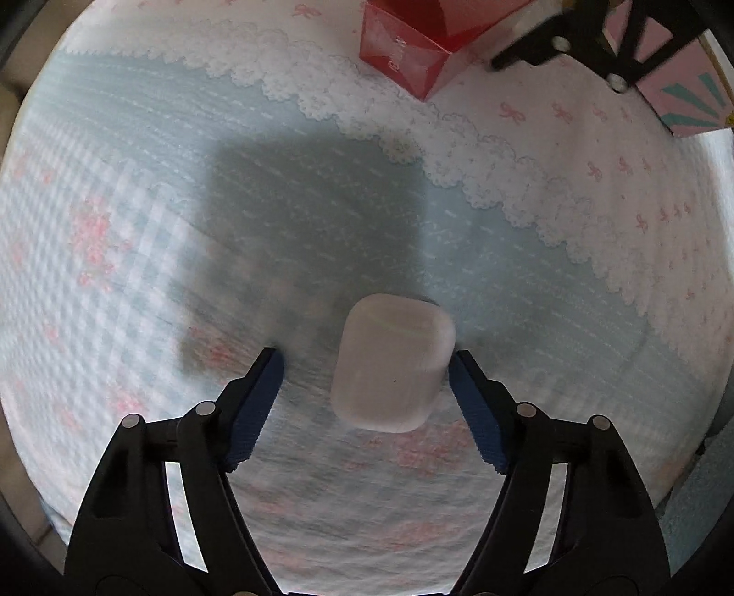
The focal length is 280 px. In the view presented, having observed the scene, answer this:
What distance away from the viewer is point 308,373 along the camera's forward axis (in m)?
0.118

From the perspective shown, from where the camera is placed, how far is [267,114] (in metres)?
0.104

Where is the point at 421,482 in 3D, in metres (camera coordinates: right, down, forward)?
(0.030, 0.107, 0.127)

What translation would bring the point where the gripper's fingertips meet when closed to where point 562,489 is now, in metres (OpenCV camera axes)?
(0.159, 0.131, 0.013)

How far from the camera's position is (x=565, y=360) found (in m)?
0.123

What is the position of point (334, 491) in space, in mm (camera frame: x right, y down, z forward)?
(-18, 112, 125)

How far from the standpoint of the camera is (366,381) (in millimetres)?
112

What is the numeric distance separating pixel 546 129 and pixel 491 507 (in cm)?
23.2

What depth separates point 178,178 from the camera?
10.5cm

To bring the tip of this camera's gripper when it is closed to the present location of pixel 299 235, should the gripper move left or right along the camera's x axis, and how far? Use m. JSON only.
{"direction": "left", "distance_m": 0.027}

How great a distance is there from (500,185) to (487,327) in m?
0.064

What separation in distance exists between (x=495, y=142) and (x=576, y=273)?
0.078m

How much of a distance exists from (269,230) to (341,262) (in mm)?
33

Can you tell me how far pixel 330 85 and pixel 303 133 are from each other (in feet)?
0.091

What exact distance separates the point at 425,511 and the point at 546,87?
25.9 cm

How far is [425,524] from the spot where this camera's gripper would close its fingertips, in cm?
12.3

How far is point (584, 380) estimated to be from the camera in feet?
0.412

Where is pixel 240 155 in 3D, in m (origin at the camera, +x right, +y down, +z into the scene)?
(-0.056, -0.058, 0.106)

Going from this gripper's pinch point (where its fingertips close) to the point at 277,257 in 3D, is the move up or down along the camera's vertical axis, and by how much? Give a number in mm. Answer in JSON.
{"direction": "up", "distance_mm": 47}

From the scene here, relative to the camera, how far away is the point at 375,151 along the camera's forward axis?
109mm

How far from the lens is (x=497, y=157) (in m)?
0.111

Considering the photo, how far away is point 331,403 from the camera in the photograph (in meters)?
0.118
